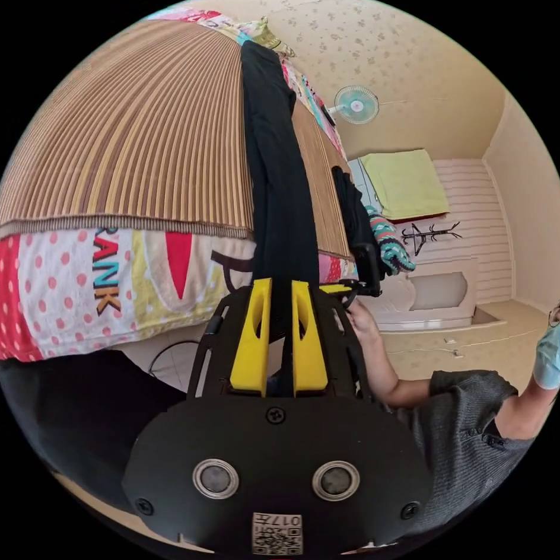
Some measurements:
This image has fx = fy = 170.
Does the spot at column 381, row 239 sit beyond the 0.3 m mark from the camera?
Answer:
Yes
